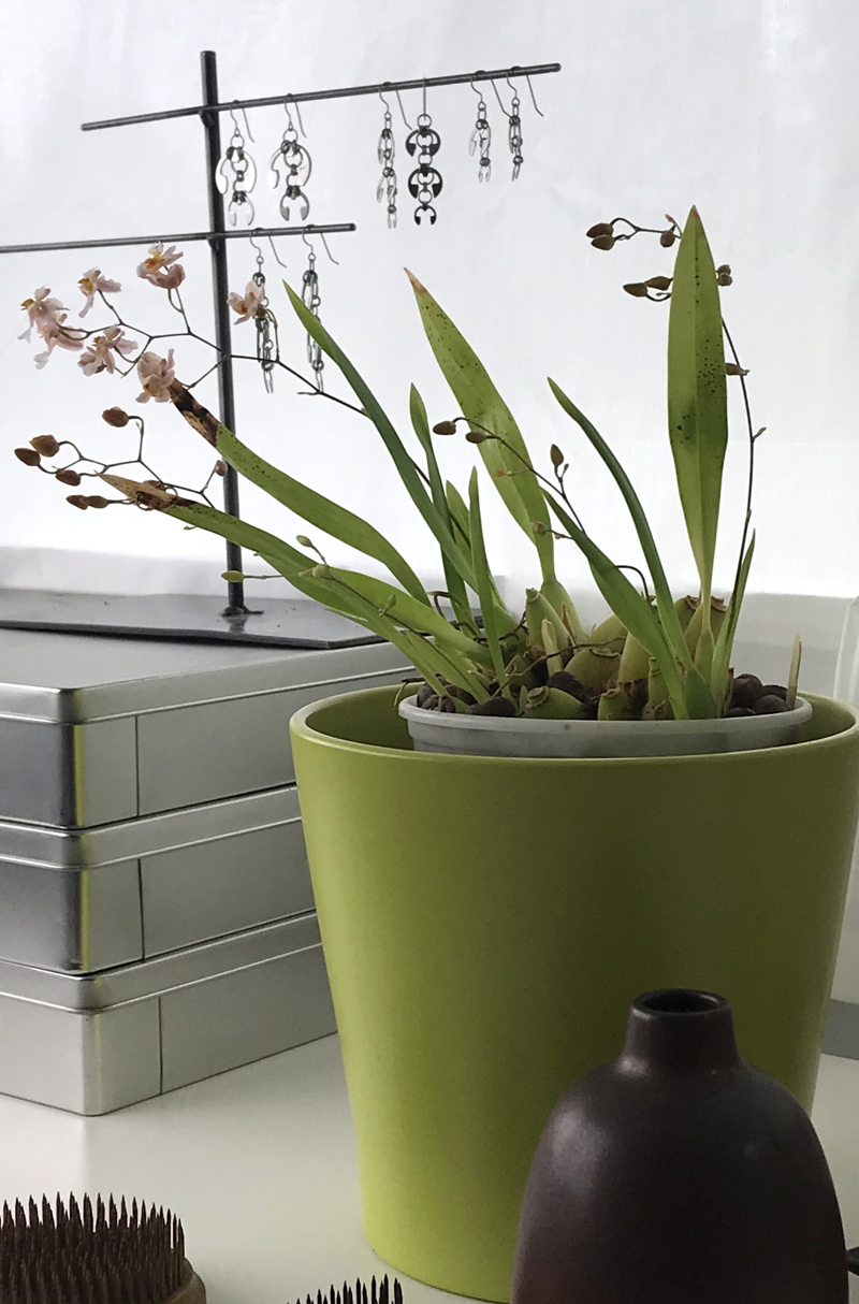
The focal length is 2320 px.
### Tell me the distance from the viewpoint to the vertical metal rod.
Approximately 1.117 m.

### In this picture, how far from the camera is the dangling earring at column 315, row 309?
Approximately 1.164 m.

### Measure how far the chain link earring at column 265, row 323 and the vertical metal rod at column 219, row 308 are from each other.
Approximately 0.095 m.

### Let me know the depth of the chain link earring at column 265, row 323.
Approximately 1.028 m.

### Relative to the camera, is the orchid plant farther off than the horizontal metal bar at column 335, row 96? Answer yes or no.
No.

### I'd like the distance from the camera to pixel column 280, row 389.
Approximately 1.191 m.

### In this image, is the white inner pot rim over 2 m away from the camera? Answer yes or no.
No.

